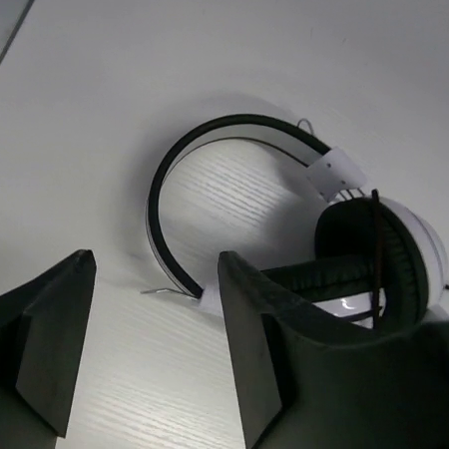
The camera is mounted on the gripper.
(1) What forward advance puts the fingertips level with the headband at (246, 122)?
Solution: The headband at (246, 122): 149 mm.
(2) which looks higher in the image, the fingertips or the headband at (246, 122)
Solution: The headband at (246, 122) is higher in the image.
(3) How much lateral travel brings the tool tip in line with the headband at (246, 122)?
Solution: That's 62 mm right.
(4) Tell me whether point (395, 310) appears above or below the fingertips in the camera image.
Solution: In the camera image, point (395, 310) is below the fingertips.
